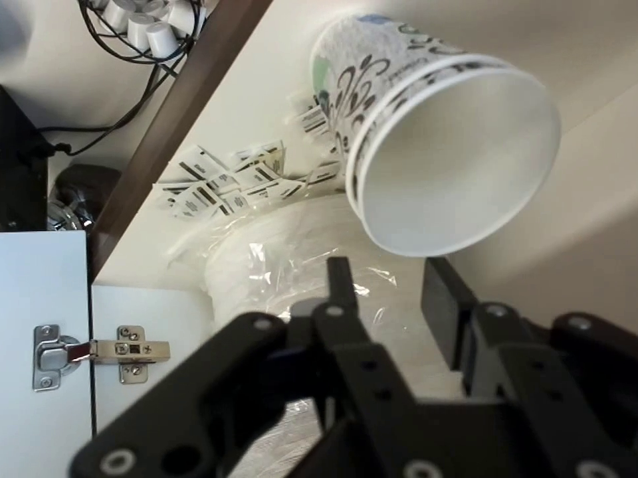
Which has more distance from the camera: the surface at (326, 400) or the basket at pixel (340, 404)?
Not in the image
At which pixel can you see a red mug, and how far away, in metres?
Not in the image
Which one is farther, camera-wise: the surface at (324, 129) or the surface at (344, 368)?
The surface at (324, 129)
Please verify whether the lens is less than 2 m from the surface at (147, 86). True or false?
True
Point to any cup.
(448, 153)
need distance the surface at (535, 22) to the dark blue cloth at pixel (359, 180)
Dark blue cloth not found
